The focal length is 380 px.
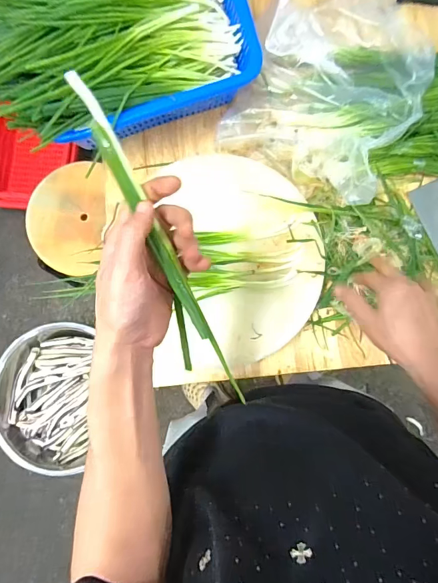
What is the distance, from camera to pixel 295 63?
67.0cm

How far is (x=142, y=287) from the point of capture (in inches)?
11.50

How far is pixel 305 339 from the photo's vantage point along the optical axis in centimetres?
67.5

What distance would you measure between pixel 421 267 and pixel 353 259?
0.427 ft

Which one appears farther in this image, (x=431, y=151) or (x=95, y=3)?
(x=431, y=151)

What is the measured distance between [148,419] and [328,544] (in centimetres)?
17.0

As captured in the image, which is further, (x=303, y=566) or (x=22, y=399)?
(x=22, y=399)

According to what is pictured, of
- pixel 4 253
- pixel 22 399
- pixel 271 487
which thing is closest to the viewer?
pixel 271 487

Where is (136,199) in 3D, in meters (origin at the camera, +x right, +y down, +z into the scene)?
(-0.069, -0.077, 0.312)

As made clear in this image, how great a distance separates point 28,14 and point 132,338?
55.4 centimetres

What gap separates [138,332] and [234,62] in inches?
21.29

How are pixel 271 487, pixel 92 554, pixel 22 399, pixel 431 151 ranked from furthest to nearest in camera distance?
1. pixel 22 399
2. pixel 431 151
3. pixel 271 487
4. pixel 92 554

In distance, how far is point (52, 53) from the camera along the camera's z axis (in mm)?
548

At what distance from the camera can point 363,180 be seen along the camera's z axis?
0.587 meters

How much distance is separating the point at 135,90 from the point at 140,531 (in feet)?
1.906

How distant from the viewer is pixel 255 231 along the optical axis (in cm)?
64.7

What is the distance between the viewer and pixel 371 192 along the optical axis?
59.6 centimetres

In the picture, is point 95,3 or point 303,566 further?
point 95,3

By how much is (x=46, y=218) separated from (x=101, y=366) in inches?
33.06

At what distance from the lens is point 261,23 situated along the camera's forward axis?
667 mm

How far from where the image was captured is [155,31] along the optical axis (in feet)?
1.888

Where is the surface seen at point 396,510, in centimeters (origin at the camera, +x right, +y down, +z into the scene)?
(12.8, 15.8, 27.8)

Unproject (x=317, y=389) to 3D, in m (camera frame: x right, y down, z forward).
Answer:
(0.139, 0.139, 0.543)
